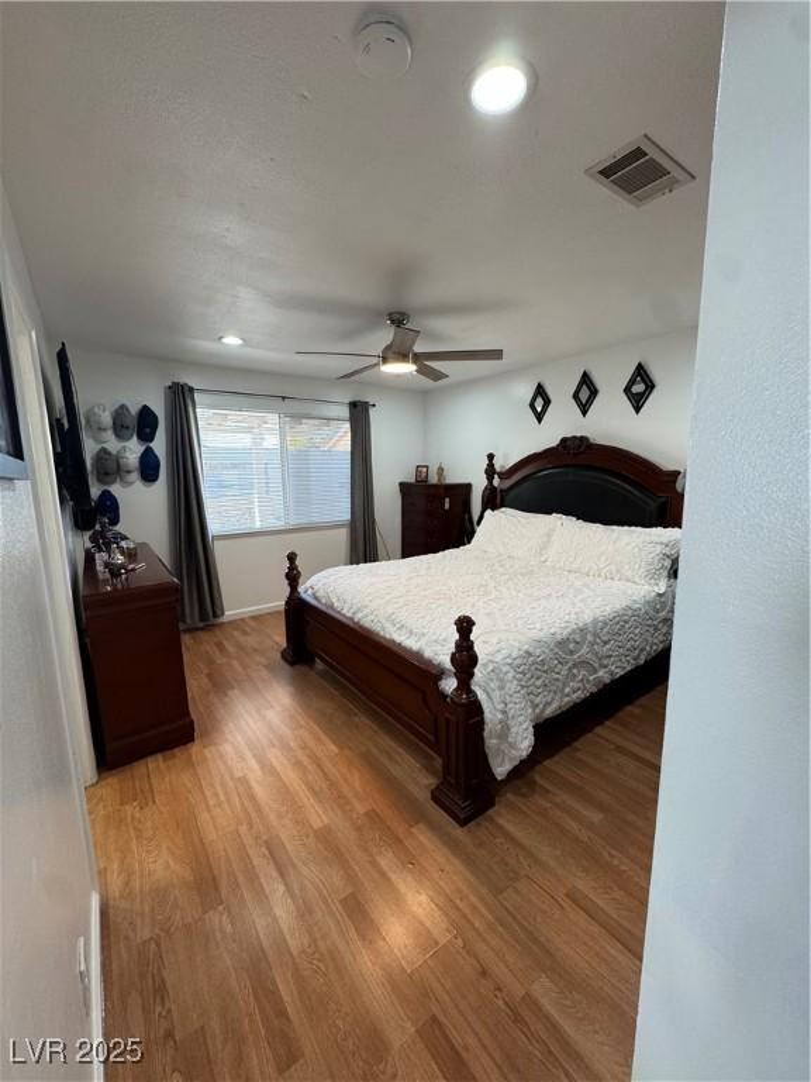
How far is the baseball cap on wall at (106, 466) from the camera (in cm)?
348.2
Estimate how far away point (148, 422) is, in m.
3.621
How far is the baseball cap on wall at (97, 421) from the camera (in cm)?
339.6
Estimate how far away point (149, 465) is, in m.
3.682
